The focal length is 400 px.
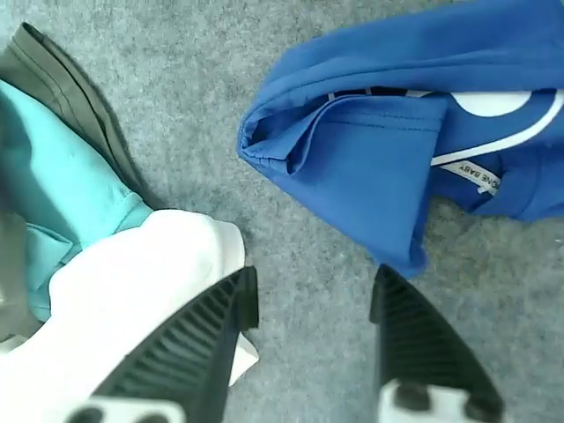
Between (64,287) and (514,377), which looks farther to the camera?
(514,377)

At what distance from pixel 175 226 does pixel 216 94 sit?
3.51 inches

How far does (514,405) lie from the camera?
0.847ft

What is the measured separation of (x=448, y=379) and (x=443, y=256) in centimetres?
18.5

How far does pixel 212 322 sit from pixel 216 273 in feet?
0.423

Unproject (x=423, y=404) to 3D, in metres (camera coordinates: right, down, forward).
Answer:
(0.026, 0.035, 0.074)

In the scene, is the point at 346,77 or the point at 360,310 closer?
the point at 346,77

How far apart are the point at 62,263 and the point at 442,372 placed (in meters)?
0.227

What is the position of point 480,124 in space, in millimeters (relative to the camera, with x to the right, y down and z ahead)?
(105, -46, 209)

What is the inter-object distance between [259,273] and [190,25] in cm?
16.4

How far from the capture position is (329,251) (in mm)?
258

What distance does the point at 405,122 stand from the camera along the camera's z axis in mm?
201

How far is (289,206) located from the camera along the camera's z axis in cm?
25.7

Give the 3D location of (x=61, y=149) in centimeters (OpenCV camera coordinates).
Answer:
(-12.9, -3.7, 23.5)

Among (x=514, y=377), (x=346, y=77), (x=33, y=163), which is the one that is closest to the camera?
(x=346, y=77)

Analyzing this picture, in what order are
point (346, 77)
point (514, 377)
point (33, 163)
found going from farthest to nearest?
point (514, 377), point (33, 163), point (346, 77)

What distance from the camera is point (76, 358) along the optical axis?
0.205 m

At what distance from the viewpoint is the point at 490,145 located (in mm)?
211

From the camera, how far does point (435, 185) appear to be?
0.792 feet

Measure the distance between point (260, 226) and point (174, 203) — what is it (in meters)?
0.059

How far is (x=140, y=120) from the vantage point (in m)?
0.259

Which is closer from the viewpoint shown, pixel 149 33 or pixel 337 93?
pixel 337 93

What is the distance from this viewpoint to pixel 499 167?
0.234 m
